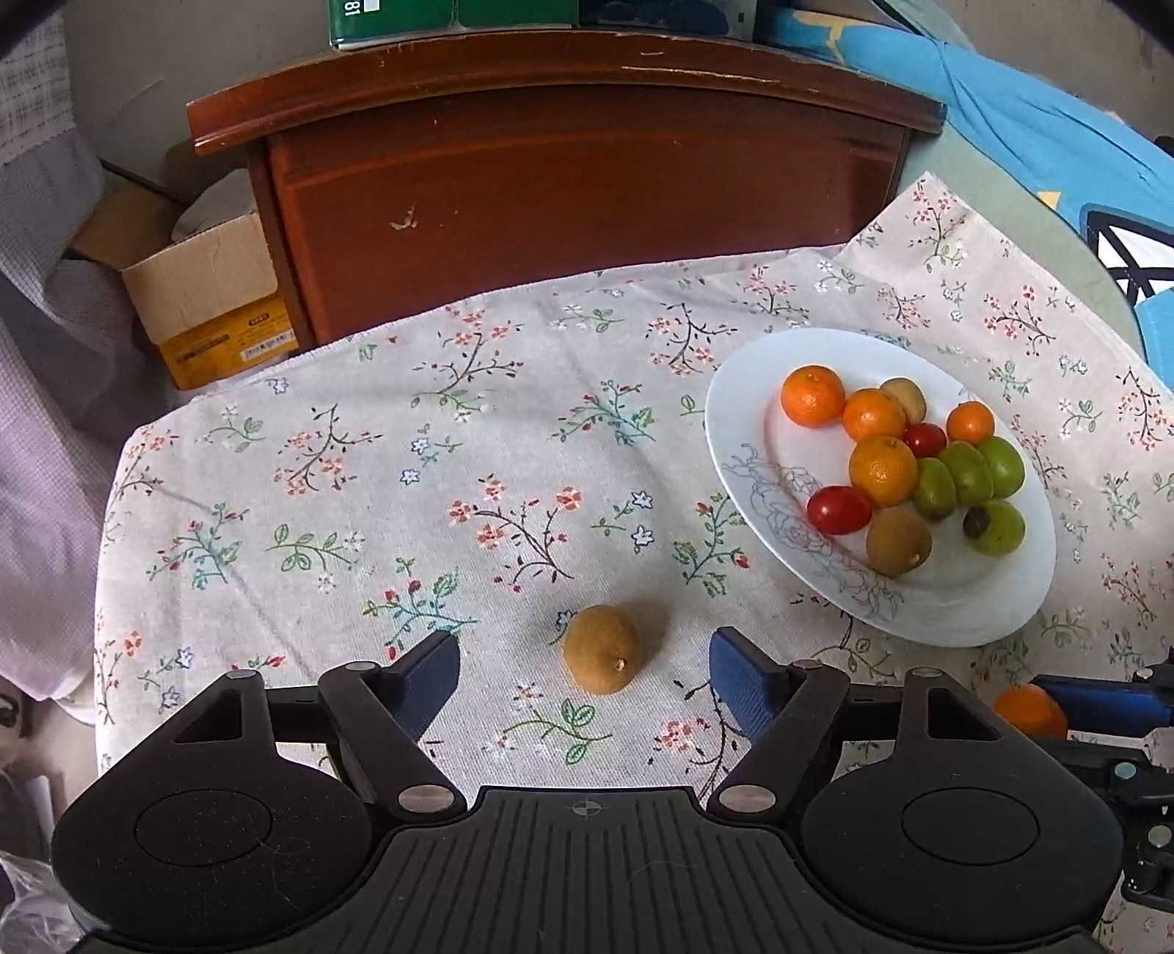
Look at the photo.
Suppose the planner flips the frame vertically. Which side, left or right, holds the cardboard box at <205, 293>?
Left

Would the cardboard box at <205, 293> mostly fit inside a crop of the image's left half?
Yes

